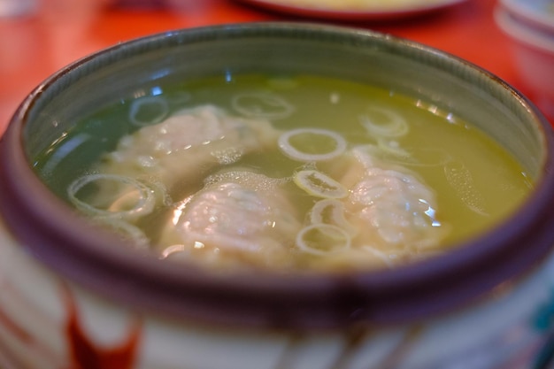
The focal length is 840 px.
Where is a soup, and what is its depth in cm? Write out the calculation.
Position in the image: (283, 173)
Edge pixels: (35, 163), (531, 184)
Apparent size = √((531 − 35)² + (184 − 163)²) = 496 px
Physical size ≈ 14.5 cm
Depth = focal length × physical size ÷ apparent size = 840 × 14.5 ÷ 496 = 24.6 cm
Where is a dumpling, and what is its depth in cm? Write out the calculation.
Position in the image: (187, 146)
Edge pixels: (100, 165), (272, 126)
Apparent size = √((272 − 100)² + (165 − 126)²) = 176 px
Physical size ≈ 5.4 cm
Depth = focal length × physical size ÷ apparent size = 840 × 5.4 ÷ 176 = 25.8 cm
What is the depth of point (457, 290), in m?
0.166
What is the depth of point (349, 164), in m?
0.252
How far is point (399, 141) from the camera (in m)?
0.266
